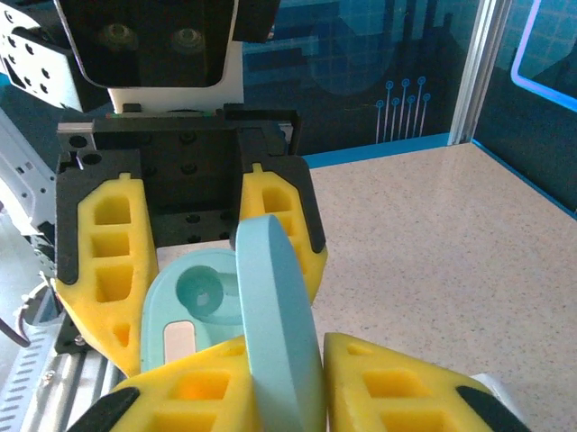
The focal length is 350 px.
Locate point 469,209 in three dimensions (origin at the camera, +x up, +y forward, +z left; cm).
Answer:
(1.8, 61.8, -31.6)

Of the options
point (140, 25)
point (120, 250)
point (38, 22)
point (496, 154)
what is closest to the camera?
point (140, 25)

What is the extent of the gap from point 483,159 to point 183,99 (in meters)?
0.751

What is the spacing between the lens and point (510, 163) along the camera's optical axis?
0.735 meters

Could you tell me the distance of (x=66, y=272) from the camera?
101mm

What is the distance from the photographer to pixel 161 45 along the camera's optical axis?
0.097 meters

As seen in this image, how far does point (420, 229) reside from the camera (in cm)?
58.4

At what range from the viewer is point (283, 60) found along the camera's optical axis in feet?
2.242

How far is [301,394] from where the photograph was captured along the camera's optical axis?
67mm

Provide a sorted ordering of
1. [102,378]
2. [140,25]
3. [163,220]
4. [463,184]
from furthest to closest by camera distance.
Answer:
[463,184]
[102,378]
[163,220]
[140,25]

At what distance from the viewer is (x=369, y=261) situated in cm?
53.6

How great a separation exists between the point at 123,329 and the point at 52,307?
0.509 meters

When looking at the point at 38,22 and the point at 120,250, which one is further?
the point at 38,22

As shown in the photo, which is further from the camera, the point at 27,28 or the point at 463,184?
the point at 463,184

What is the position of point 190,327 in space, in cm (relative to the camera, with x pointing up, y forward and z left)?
(-3.0, 9.9, 2.8)

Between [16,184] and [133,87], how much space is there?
1.180 ft

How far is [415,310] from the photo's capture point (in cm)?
46.3

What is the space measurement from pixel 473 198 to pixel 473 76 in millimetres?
300

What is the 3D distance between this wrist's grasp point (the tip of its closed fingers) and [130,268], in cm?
5.5

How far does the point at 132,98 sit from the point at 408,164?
68.7 centimetres

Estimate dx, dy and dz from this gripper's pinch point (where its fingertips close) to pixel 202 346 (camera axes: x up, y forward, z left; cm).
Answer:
(0.0, 0.4, 2.6)

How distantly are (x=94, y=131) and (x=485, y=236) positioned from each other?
0.584 metres

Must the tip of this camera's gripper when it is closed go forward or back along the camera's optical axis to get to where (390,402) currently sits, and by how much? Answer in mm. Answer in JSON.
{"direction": "back", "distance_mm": 35}

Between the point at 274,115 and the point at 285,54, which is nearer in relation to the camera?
the point at 274,115

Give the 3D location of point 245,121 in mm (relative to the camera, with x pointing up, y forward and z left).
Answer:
(40, 143, 18)

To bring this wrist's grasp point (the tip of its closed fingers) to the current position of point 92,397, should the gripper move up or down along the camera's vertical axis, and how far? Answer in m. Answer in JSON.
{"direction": "down", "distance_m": 0.169}

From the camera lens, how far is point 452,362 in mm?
406
